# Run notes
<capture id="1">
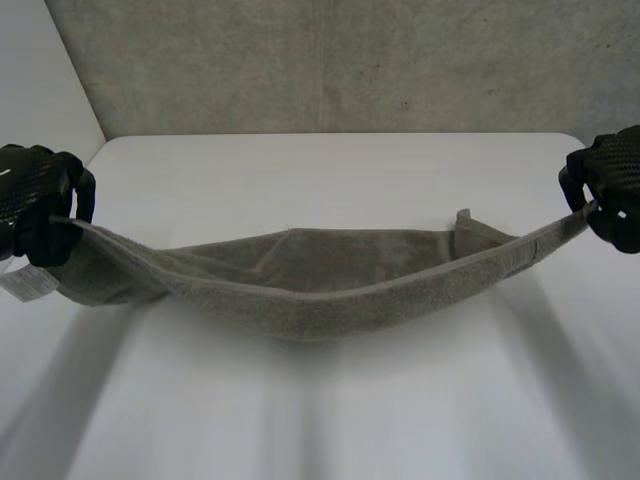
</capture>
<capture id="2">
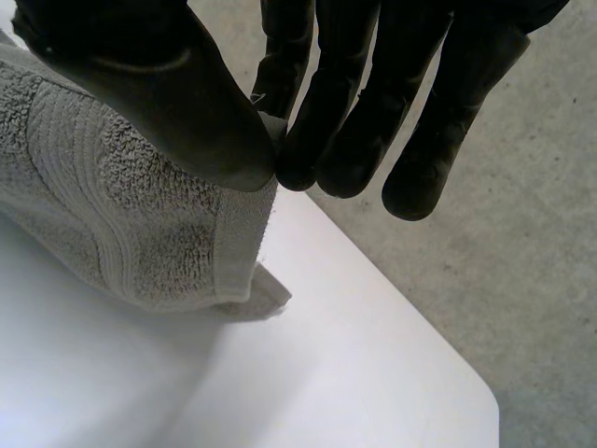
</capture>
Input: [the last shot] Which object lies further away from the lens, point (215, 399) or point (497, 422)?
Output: Point (497, 422)
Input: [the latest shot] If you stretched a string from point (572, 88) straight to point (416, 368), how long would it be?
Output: 0.51 m
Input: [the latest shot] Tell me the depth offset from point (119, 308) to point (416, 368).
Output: 0.25 m
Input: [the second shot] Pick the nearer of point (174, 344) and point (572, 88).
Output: Point (174, 344)
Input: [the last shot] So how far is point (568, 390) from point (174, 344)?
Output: 0.69 m
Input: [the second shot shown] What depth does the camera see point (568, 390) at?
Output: 0.64 m
